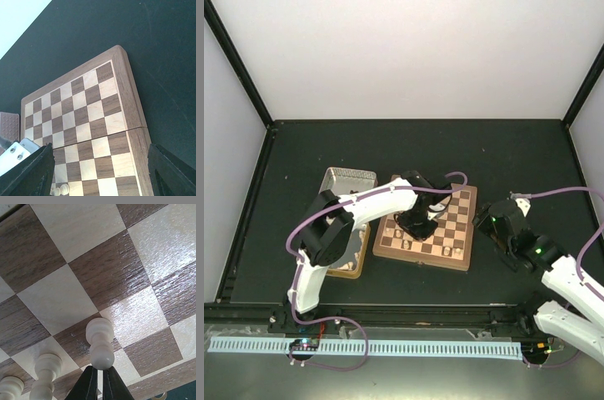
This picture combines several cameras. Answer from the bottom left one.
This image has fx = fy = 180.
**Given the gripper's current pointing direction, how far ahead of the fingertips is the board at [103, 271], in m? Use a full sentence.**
Counting only the direction the gripper points, the board at [103, 271] is ahead of the jaw tips by 0.013 m.

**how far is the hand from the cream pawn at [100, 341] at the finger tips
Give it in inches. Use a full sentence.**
From the fingertips, the distance to the cream pawn at [100, 341] comes to 0.9 in.

